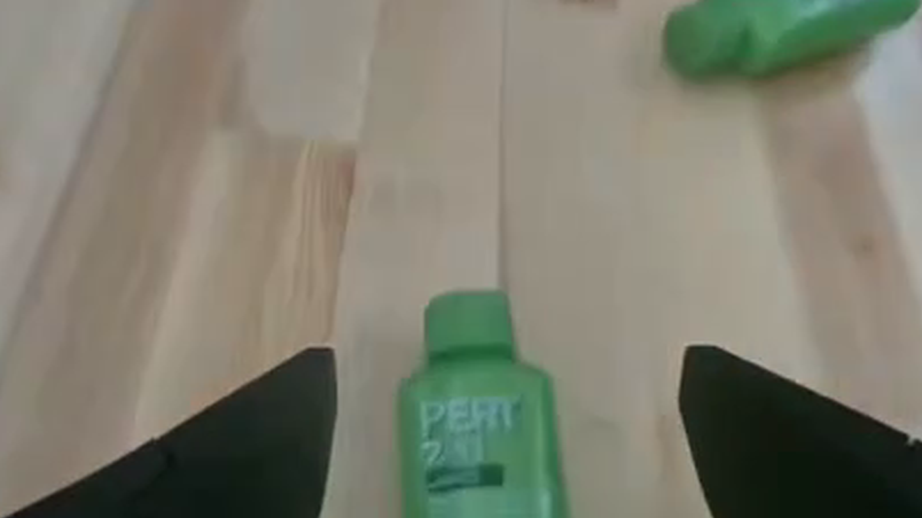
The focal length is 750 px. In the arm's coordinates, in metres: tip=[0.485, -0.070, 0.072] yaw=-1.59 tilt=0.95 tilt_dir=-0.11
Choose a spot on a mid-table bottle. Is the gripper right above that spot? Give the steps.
Mid-table bottle: pixel (482, 496)
Where the gripper would land: (468, 491)
Offset right in the image ~ 0.003 m
Offset up in the image ~ -0.001 m
Image right, in the arm's axes = (cos(yaw), sin(yaw)) = (cos(-1.59), sin(-1.59)) = (-0.019, -1.000)
Image up, in the arm's axes = (-sin(yaw), cos(yaw)) = (1.000, -0.019)
Move = offset right * image right + offset up * image up = 0.003 * (-0.019, -1.000) + (-0.001) * (1.000, -0.019) = (-0.001, -0.003) m
Target = tip + move = (0.485, -0.070) + (-0.001, -0.003) = (0.484, -0.073) m
Distance to move = sqrt((-0.001)**2 + (-0.003)**2) = 0.003 m
Lined up (within 0.02 m)? 0.003 < 0.02, so yes
